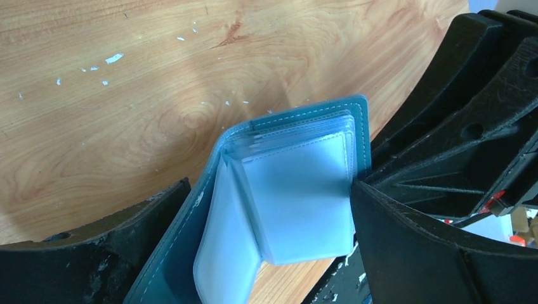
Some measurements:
**Question:** The card holder at (x=163, y=285) within 20 cm of the fingers' ends?
**Answer:** yes

